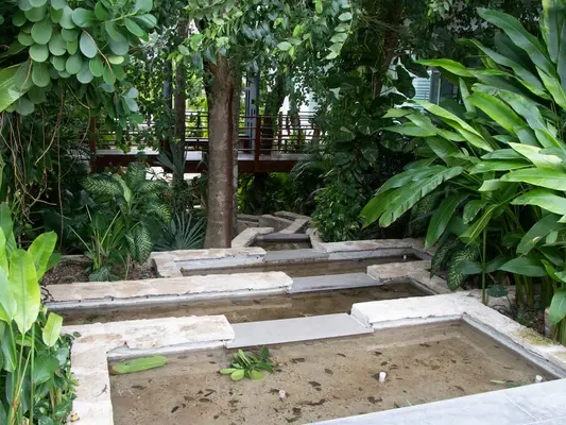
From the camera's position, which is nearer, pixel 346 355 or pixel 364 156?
pixel 346 355

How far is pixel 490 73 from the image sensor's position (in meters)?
4.49

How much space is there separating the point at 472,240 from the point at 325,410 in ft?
5.32

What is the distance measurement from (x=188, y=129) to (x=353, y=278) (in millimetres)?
4927

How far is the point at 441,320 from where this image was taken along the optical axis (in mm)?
4502

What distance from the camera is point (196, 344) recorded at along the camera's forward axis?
3.89m

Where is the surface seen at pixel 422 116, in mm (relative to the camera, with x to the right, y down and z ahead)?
(1037, -717, 4668)

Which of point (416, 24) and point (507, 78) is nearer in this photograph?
point (507, 78)

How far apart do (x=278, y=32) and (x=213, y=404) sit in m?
2.13

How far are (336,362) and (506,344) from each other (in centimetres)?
118

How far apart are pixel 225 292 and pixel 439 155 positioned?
1918 mm

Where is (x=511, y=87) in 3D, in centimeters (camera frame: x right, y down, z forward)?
(166, -91, 457)

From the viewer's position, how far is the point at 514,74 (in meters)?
4.74

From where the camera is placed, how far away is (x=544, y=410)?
2992 millimetres

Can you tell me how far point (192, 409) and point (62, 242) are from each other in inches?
120

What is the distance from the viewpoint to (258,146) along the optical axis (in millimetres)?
9689

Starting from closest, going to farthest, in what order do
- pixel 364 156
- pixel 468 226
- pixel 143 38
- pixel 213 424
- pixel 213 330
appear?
pixel 143 38 → pixel 213 424 → pixel 213 330 → pixel 468 226 → pixel 364 156

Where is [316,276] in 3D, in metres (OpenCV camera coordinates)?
(0.30, 0.56, 5.44)

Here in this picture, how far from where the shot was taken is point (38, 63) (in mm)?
2605

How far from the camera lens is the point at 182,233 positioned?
20.8ft

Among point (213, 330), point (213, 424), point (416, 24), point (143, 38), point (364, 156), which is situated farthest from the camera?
point (364, 156)

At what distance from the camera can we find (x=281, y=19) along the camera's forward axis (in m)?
3.25
